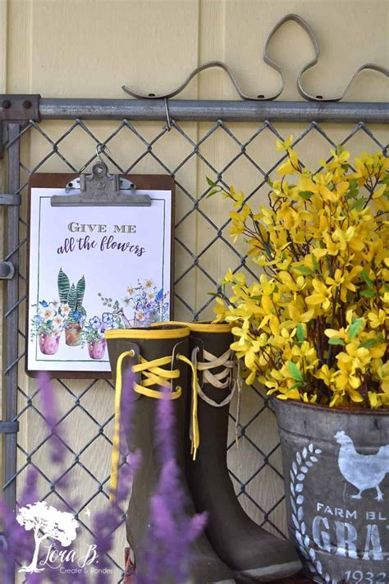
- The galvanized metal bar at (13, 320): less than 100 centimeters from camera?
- no
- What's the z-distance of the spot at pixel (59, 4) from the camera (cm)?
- around 153.3 centimeters
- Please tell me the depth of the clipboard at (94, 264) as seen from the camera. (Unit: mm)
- around 1512 millimeters
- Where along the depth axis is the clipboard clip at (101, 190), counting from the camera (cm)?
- around 150.6 centimeters
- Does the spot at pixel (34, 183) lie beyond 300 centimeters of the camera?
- no
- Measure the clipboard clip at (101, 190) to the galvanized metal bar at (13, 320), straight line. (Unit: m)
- around 0.244 meters
